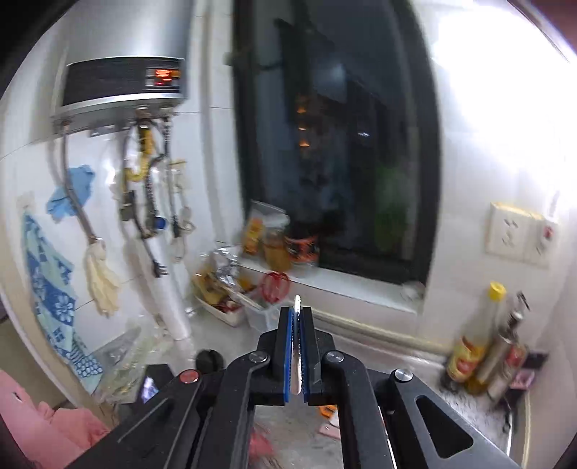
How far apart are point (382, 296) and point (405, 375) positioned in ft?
1.527

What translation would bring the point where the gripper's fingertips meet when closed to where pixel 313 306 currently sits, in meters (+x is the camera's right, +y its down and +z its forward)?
(0.058, 0.106, 0.457)

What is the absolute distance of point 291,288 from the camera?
24.00 inches

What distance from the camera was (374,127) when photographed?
450mm

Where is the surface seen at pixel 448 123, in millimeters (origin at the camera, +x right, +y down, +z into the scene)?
(270, -225, 260)

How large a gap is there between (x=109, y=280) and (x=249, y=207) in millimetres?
508

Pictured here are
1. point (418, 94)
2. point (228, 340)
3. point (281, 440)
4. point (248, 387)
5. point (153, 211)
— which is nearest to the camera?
point (248, 387)

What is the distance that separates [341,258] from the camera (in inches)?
23.89

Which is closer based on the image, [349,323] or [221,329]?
[349,323]

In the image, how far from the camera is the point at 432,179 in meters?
0.391

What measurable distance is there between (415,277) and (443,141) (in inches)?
12.86

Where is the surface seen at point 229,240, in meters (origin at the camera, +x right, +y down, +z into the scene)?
(-0.209, -0.044, 0.727)

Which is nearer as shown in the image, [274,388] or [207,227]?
[274,388]

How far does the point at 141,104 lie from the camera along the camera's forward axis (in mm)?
318

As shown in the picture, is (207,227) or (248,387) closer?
(248,387)

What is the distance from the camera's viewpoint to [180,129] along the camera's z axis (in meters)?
0.533

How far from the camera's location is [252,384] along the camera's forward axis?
67 mm

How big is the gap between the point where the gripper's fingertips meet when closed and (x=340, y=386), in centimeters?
6.6

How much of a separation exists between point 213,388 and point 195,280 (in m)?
0.660

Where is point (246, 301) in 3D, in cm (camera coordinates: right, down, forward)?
(-12.1, 12.7, 57.0)

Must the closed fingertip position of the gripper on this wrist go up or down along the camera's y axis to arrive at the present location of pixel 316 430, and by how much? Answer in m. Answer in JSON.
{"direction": "down", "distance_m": 0.290}

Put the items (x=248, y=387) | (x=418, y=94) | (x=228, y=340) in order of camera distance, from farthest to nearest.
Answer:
(x=228, y=340) > (x=418, y=94) > (x=248, y=387)

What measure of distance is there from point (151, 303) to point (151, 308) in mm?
17

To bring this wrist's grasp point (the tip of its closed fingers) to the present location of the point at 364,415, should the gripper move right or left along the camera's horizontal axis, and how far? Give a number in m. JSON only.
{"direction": "right", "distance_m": 0.020}

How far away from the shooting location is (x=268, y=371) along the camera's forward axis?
7.5 cm

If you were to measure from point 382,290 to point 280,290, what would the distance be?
0.889ft

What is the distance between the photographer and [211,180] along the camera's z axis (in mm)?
646
